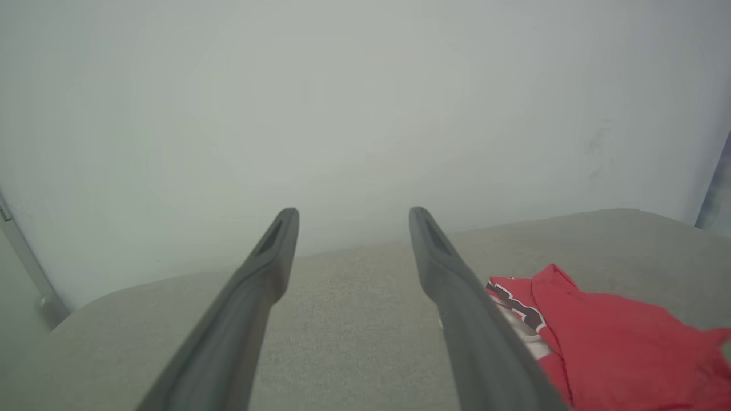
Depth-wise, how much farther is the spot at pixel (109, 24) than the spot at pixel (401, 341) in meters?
The spot at pixel (109, 24) is 0.177 meters farther back.
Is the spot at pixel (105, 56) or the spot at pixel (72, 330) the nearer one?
Should be the spot at pixel (72, 330).
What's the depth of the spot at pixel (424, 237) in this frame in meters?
Roughly 0.087 meters.
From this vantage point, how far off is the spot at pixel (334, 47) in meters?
Roughly 0.541 meters from the viewpoint.
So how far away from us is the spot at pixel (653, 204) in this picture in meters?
Its depth is about 0.814 meters.
